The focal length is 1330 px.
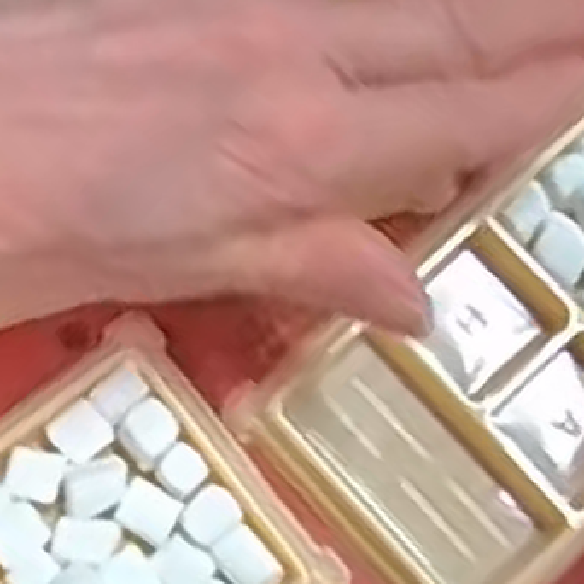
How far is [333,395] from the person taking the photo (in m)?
0.315

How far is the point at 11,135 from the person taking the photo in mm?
228

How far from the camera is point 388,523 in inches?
12.10

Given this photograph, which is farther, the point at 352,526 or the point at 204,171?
the point at 352,526

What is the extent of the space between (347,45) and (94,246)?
0.062 metres

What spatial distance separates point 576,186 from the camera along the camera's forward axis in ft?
1.032

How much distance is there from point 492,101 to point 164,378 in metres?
0.096

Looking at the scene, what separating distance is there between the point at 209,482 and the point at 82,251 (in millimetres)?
84

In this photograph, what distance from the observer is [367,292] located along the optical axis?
0.257 metres

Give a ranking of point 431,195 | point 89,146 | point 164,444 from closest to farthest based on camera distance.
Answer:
point 89,146 < point 164,444 < point 431,195

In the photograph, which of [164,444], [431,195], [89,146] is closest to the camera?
[89,146]

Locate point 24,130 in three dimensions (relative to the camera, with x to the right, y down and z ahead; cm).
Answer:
(-4.6, -2.8, 22.9)

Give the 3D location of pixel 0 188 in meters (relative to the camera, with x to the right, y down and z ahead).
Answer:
(-0.050, -0.018, 0.226)

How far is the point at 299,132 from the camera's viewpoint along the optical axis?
0.238 m

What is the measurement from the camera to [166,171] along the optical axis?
0.233 m

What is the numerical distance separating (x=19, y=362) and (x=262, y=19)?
0.367 ft

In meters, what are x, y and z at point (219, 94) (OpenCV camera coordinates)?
(-0.013, -0.035, 0.234)

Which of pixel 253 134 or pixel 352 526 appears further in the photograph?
pixel 352 526

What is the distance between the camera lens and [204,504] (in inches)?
11.71

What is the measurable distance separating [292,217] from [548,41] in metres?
0.071

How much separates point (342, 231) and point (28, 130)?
63 millimetres

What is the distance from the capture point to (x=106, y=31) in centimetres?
23.8

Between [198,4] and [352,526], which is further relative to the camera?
[352,526]
